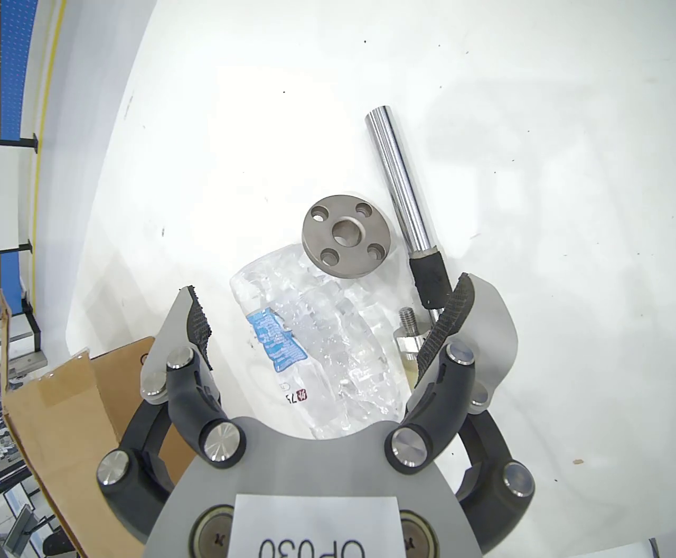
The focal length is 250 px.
Is the flange disc at (x=346, y=240) too wide for fingers limited to a 0.1m opening?
Answer:
no
in the picture, is the metal rod at (x=399, y=184) down or up relative to the small bolt at (x=410, y=332)?
Answer:
up
On the screen, to get to the small bolt at (x=410, y=332), which vertical direction does the flange disc at (x=346, y=240) need to take?
Answer:
down
